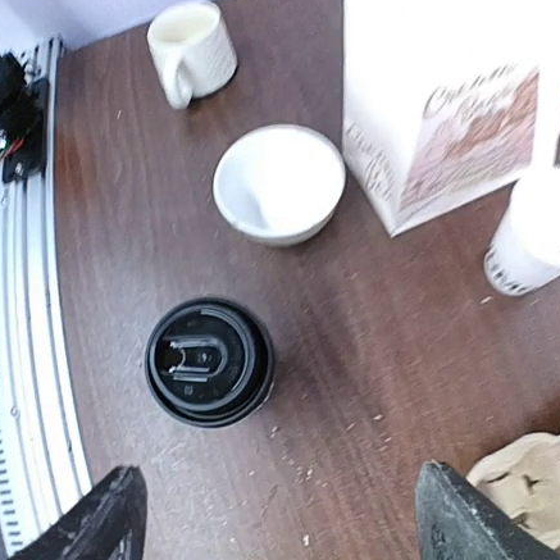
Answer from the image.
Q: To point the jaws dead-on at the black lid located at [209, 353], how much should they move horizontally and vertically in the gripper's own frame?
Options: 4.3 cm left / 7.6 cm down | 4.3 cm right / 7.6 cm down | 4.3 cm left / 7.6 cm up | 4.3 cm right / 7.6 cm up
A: 4.3 cm left / 7.6 cm down
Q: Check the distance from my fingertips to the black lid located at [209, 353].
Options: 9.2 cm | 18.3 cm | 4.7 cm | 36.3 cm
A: 18.3 cm
